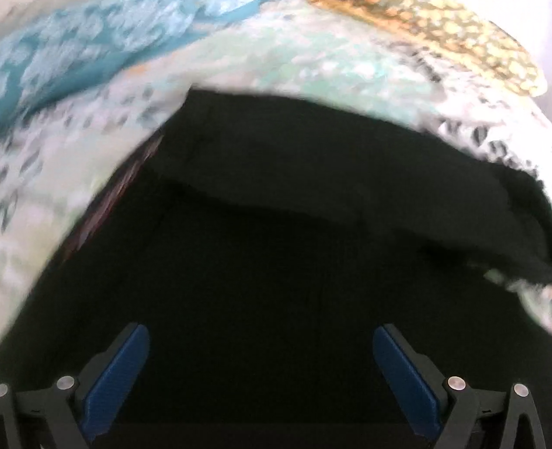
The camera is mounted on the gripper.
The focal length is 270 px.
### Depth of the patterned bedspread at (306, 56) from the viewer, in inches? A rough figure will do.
16 inches

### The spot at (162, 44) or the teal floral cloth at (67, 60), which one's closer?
the teal floral cloth at (67, 60)

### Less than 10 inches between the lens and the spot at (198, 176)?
yes

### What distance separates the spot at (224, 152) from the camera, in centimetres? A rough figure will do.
21 centimetres

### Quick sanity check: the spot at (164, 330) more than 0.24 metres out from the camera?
no

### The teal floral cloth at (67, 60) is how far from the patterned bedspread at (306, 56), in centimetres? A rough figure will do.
41 centimetres

